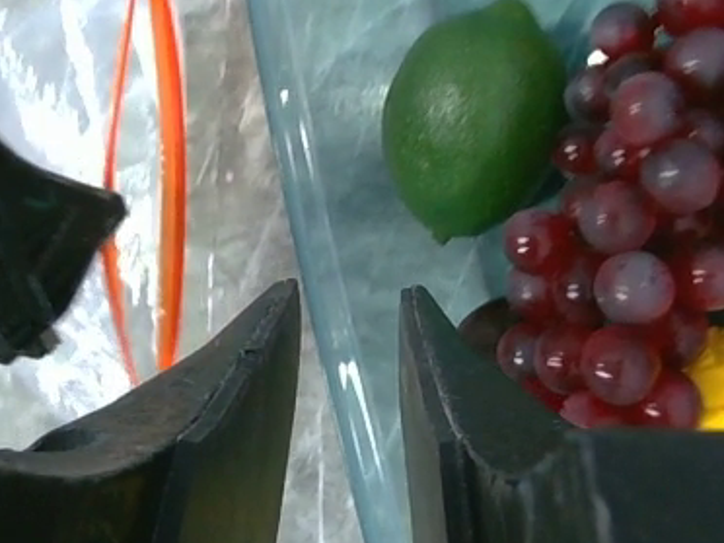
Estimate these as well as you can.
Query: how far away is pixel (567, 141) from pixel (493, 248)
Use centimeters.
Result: 7.5 cm
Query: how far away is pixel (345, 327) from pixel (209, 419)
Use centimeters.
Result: 19.3 cm
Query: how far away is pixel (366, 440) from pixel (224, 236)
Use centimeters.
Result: 16.9 cm
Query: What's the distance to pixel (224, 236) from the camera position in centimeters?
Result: 40.5 cm
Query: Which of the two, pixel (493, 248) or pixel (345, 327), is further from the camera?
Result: pixel (493, 248)
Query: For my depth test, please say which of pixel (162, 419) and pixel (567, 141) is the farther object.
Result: pixel (567, 141)
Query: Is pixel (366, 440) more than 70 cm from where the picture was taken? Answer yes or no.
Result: no
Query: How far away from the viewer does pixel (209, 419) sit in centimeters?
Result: 8.4 cm
